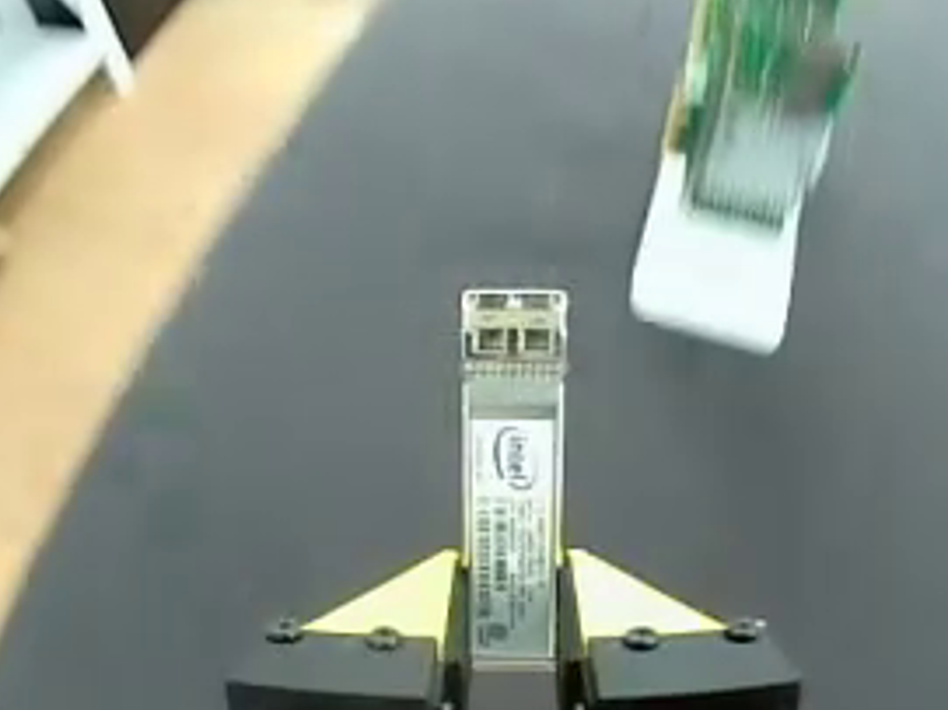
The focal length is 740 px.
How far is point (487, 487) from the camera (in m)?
0.110
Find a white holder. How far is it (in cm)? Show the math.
Pixel: (711, 281)
Endpoints: (645, 235), (794, 275)
Span in the image = sqrt((794 - 645)^2 + (275 - 235)^2) = 154 px
Actual span: about 8.3 cm
Depth = focal length * actual span / span in the image = 740 * 8.3 / 154 = 39.9 cm
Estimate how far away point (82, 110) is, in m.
1.498
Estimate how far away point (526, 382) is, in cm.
11.1
